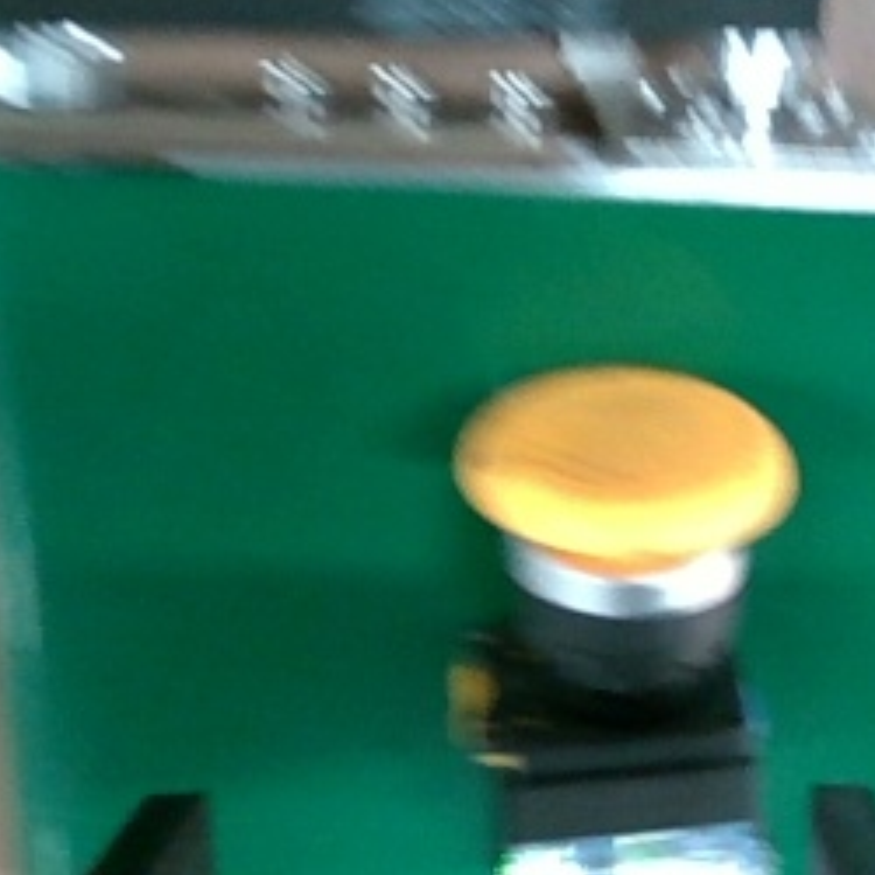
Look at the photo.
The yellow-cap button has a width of 3cm.
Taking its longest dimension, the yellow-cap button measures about 5cm.
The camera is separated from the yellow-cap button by 17cm.
